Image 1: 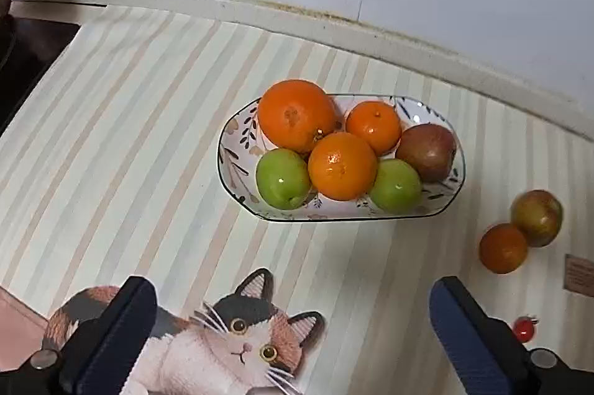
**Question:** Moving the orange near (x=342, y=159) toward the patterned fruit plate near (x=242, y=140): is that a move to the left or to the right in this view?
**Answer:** left

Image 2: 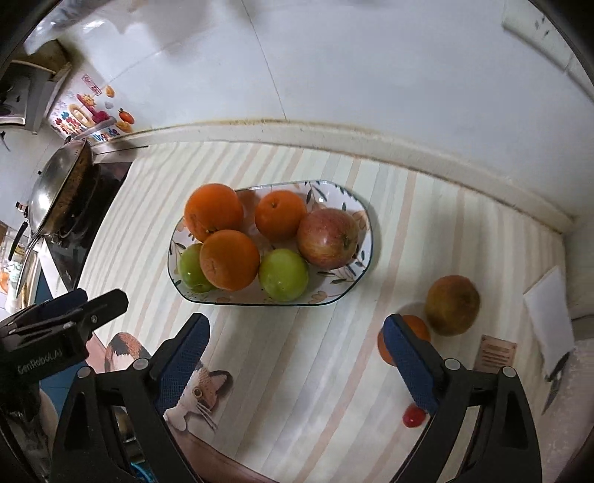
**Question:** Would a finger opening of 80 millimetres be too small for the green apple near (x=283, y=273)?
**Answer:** No.

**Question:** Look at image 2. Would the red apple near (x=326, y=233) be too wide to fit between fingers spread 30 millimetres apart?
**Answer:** Yes.

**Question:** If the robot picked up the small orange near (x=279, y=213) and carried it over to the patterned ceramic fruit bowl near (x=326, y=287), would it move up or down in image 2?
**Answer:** down

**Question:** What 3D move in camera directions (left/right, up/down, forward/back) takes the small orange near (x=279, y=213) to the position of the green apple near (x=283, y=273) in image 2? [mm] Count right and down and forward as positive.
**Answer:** (6, 63, -33)

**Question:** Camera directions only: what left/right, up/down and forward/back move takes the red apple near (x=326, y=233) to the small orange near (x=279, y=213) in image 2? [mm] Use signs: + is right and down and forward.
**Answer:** (-47, -25, 34)

